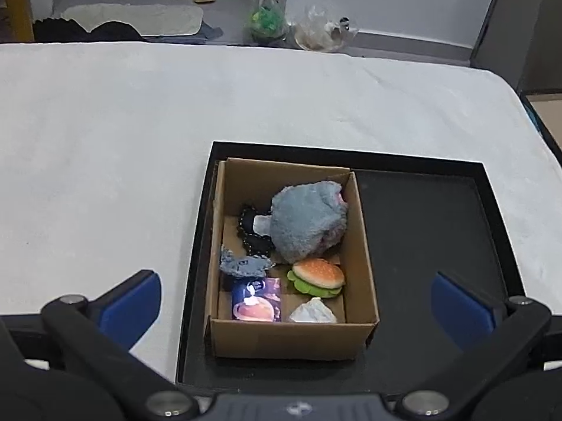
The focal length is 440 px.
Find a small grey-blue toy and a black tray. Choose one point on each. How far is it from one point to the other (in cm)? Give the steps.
Small grey-blue toy: pixel (309, 214), depth ≈ 42.8 cm
Black tray: pixel (431, 214), depth ≈ 54.5 cm
Offset across the image ≈ 16.1 cm
Depth offset = 54.5 - 42.8 = 11.7 cm
Total distance = √(offset across the image² + depth offset²) = √(16.1² + 11.7²) = 19.9 cm
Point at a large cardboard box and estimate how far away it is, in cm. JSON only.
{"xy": [244, 182], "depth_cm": 46.5}
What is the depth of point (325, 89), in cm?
73.5
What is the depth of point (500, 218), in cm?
51.9
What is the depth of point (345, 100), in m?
0.718
